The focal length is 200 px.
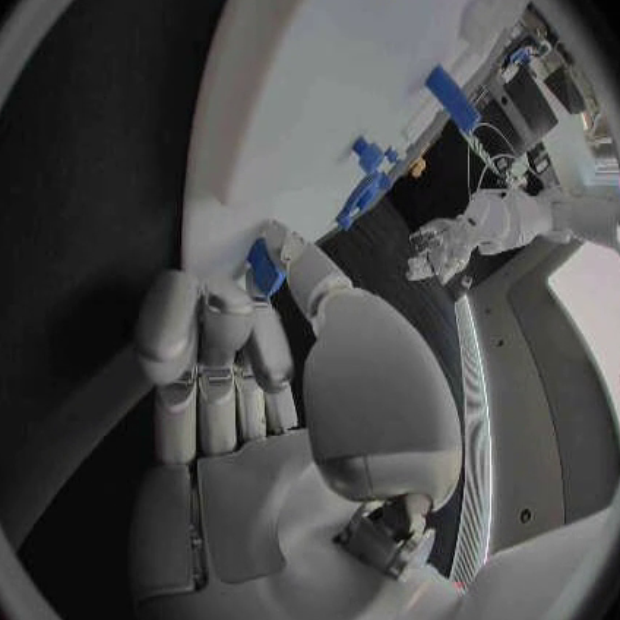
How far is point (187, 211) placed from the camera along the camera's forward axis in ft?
0.196

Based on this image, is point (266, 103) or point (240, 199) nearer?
point (266, 103)

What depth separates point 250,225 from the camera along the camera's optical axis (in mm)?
99

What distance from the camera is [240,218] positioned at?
0.086 m

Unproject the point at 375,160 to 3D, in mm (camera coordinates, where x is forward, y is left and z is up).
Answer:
(85, -33, 60)

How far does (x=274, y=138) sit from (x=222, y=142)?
0.014 m

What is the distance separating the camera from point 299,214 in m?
0.140

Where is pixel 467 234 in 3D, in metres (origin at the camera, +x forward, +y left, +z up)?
(0.319, -0.319, 0.123)

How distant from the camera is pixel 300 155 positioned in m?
0.065

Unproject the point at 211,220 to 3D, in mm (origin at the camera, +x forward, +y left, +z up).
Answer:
(70, 39, 29)

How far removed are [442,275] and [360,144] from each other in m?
0.331

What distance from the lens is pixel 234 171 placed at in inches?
1.83

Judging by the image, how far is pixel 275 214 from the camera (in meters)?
0.110

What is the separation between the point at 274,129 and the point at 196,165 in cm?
2.7

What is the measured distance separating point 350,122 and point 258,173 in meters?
0.049

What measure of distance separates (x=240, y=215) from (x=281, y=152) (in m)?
0.038

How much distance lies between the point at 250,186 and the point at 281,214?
0.062 m

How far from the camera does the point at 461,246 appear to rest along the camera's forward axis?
31.7cm

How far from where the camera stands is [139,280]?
0.214 feet
